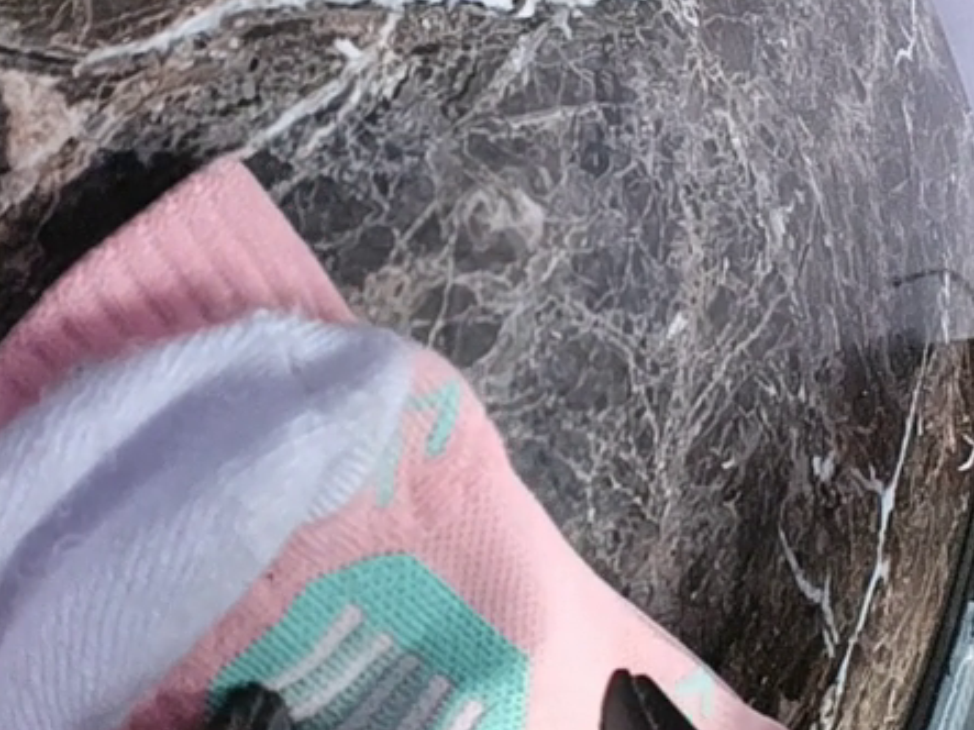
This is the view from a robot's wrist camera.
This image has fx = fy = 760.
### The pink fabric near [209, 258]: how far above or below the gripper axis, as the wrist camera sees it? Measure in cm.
Up: 5.2 cm

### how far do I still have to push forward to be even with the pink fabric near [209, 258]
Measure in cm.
3.0 cm

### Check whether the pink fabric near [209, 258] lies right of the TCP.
No

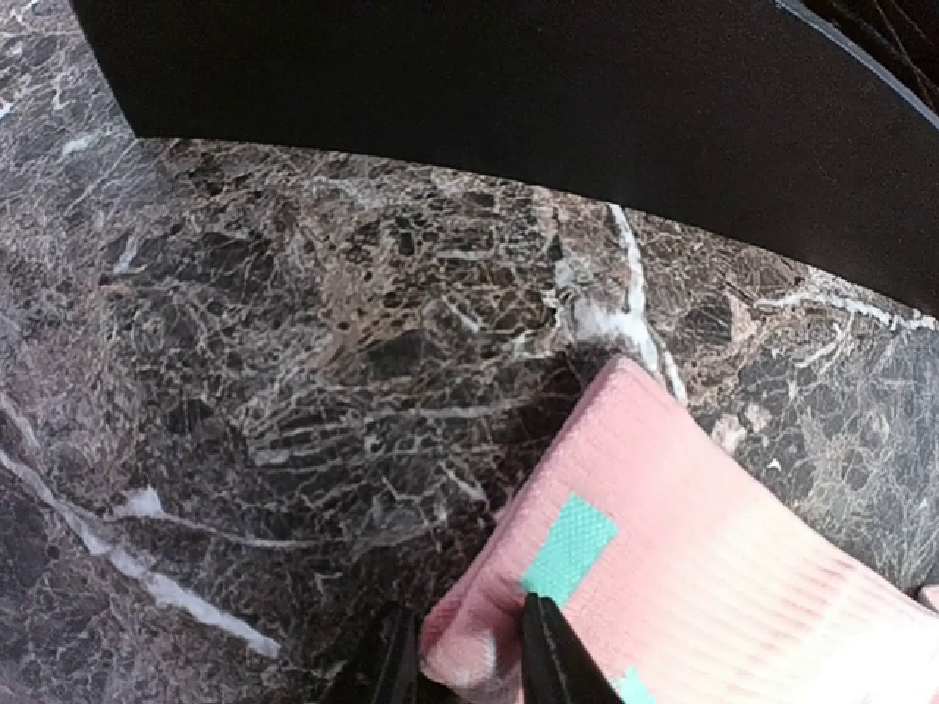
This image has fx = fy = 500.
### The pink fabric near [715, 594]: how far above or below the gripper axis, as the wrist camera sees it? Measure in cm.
Down: 1.5 cm

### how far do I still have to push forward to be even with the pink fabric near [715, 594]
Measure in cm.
1.1 cm

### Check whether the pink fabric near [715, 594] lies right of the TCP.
Yes

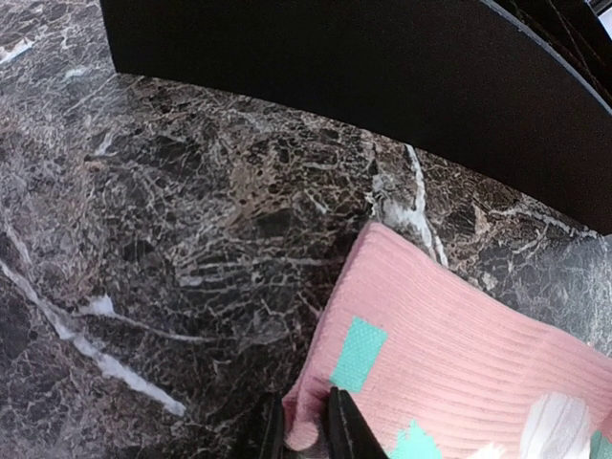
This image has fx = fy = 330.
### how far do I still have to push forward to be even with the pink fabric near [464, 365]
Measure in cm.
2.0 cm

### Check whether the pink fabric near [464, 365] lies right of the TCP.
Yes

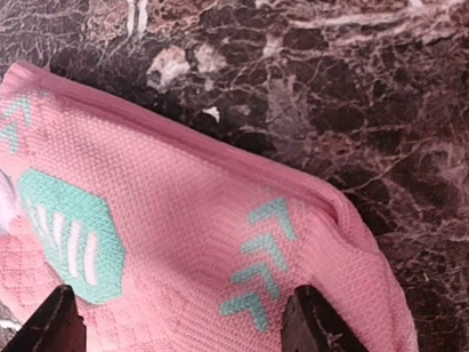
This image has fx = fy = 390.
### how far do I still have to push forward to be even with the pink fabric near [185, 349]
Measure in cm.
0.7 cm

